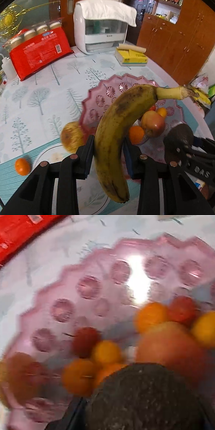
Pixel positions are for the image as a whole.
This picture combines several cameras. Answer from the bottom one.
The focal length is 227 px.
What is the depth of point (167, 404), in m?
0.09
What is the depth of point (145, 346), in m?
0.20
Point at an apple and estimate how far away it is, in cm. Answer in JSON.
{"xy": [170, 345], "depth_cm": 18.4}
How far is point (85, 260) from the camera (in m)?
0.26
